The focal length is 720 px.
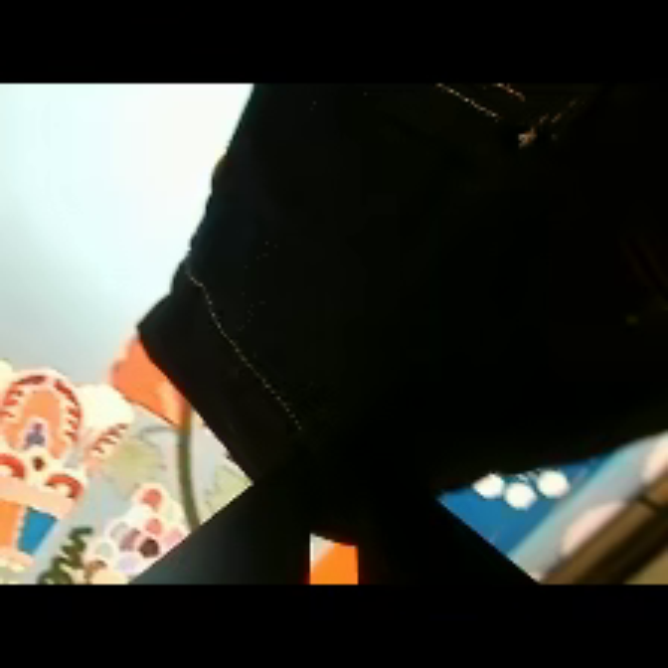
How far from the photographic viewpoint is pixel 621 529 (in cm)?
33.8

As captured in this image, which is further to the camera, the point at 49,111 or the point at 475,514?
the point at 475,514

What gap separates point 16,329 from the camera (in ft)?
1.06

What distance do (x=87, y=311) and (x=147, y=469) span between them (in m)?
0.08

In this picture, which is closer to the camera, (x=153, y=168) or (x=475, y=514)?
(x=153, y=168)

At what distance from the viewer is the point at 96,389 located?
1.088 ft

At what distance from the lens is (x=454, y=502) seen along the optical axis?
348mm

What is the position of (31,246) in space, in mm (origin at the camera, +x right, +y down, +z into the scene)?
(-120, -43, 307)

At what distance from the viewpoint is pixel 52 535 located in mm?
367

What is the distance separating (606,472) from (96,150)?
0.26 metres

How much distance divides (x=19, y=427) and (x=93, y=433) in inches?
1.44

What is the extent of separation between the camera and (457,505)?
348 mm

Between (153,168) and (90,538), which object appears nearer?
(153,168)

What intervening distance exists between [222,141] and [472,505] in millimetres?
205

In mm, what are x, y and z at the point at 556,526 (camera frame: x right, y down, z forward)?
(118, 87, 345)

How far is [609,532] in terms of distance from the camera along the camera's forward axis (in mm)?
340

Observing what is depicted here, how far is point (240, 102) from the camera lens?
0.886 ft

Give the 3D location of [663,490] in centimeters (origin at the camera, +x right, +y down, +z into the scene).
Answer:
(15.9, 6.5, 32.5)

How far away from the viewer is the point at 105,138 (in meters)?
0.28

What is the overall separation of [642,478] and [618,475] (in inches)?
0.40
